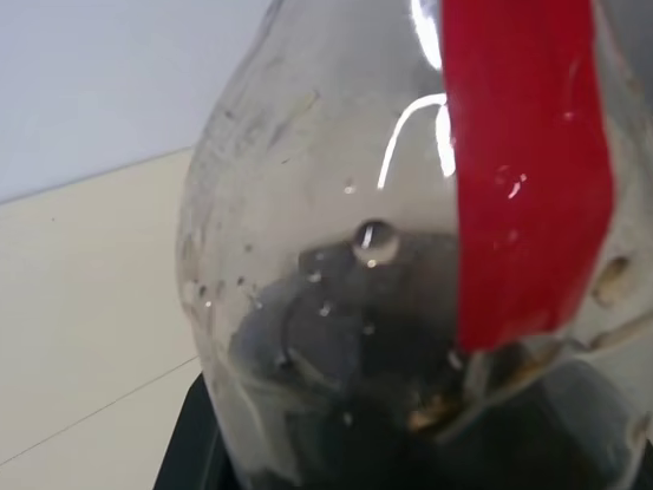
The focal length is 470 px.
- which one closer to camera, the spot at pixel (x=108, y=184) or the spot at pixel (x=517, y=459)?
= spot at pixel (x=517, y=459)
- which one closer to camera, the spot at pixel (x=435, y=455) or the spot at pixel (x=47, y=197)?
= spot at pixel (x=435, y=455)
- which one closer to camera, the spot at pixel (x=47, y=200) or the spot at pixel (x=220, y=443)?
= spot at pixel (x=220, y=443)
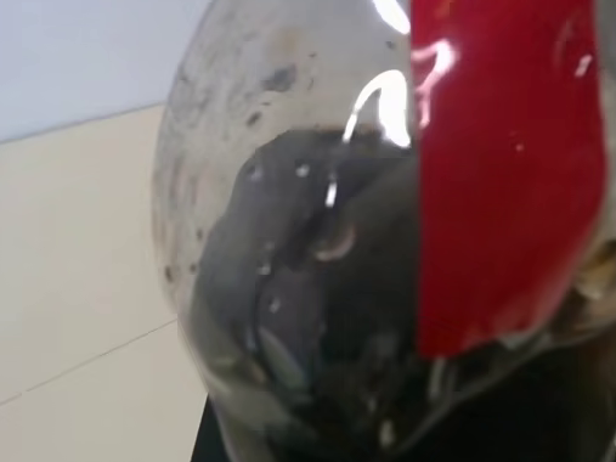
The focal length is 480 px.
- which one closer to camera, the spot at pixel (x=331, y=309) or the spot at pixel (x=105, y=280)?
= spot at pixel (x=331, y=309)
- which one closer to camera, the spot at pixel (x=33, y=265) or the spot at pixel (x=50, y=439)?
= spot at pixel (x=50, y=439)
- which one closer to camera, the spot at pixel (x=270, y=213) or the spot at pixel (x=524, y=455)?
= spot at pixel (x=524, y=455)
